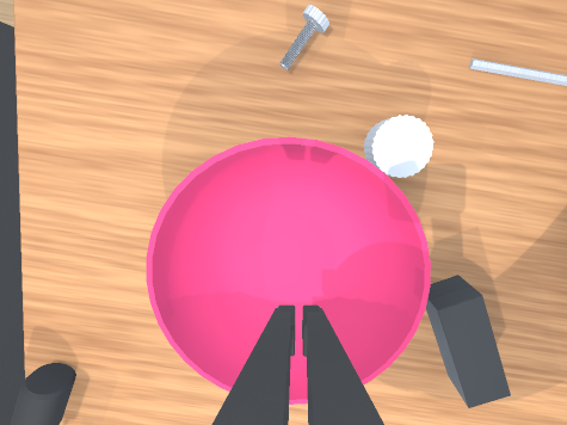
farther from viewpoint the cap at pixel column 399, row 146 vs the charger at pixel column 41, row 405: charger
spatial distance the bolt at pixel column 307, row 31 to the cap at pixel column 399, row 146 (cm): 8
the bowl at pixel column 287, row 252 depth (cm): 21
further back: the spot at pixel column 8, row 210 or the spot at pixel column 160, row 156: spot at pixel column 8, row 210
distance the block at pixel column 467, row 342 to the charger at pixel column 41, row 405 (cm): 26
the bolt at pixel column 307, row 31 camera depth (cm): 18
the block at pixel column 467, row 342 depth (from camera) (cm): 19
